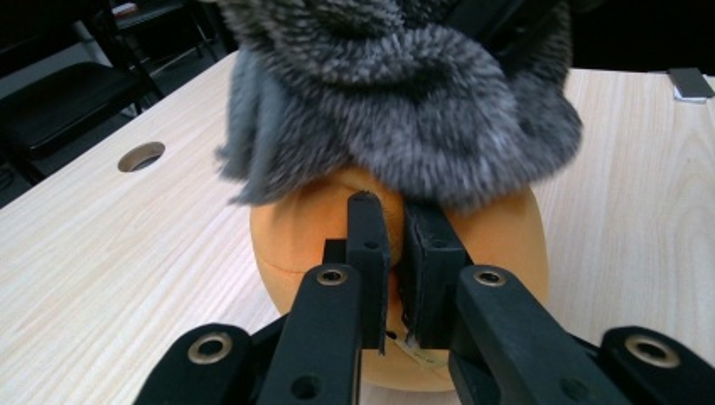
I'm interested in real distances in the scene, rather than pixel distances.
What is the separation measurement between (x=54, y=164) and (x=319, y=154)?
1.347 metres

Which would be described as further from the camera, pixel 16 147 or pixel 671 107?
pixel 16 147

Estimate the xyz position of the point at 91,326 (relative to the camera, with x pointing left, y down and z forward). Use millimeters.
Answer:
(175, 82, 239)

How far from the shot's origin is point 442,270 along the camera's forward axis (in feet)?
0.256

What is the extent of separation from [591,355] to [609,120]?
297 mm

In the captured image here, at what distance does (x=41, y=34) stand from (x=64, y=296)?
3.688 feet

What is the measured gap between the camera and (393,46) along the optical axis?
0.093 meters

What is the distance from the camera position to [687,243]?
208 millimetres

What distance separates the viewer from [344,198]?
0.367 ft

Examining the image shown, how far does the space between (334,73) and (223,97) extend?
0.398 meters

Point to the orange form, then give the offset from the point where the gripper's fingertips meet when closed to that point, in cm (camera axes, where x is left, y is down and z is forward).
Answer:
(304,232), offset (2.7, 0.2, 0.4)

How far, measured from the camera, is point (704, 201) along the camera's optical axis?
0.738 ft

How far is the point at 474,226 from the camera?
0.353ft

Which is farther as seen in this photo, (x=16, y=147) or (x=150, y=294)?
(x=16, y=147)

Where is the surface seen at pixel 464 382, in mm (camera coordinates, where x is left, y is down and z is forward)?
(-21, 35, 71)

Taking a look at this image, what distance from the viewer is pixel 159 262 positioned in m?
0.270

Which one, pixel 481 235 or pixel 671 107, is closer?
pixel 481 235

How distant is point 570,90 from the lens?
33.0 cm
